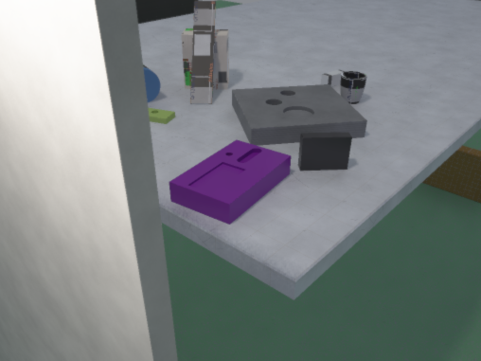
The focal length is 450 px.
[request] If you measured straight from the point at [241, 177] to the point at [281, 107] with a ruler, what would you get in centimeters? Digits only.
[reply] 25
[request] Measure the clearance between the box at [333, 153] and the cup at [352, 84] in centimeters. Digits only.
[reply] 25
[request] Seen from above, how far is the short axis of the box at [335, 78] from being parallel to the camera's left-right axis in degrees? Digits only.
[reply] 52
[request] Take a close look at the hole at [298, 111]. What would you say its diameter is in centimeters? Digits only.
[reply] 5
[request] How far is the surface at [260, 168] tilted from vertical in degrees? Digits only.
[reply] 90
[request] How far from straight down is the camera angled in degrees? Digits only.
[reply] 60
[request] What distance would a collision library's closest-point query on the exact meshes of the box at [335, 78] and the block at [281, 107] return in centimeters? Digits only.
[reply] 7
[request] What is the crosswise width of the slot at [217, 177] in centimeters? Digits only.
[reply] 4
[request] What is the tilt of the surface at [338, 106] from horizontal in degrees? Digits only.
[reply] 0
